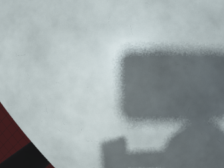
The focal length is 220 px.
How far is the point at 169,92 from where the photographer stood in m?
0.26

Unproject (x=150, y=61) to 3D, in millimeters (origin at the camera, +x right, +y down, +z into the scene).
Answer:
(47, -27, 263)

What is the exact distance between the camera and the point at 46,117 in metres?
0.29

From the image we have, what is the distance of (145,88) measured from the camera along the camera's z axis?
26.6cm

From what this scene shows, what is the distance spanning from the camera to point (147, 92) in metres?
0.27

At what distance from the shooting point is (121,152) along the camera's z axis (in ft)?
0.91

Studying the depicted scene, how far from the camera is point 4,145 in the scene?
1121 millimetres

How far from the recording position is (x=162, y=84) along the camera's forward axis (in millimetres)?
263

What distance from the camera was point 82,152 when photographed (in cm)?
28.4

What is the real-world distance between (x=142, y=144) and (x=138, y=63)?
10.3cm

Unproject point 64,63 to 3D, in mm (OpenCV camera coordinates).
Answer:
(-61, -25, 277)

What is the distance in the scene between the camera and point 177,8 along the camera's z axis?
9.94 inches

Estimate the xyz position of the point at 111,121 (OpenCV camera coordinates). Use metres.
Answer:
(-0.001, 0.048, 0.275)
